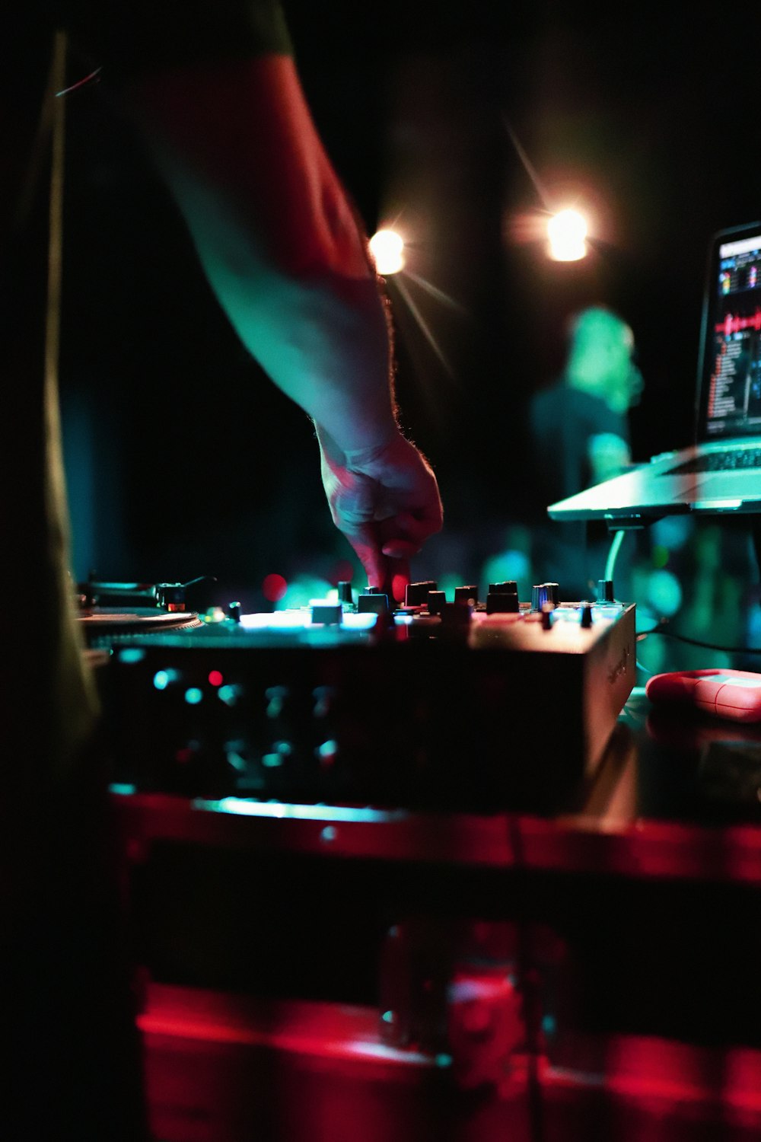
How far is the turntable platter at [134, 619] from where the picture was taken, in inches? 41.0 inches
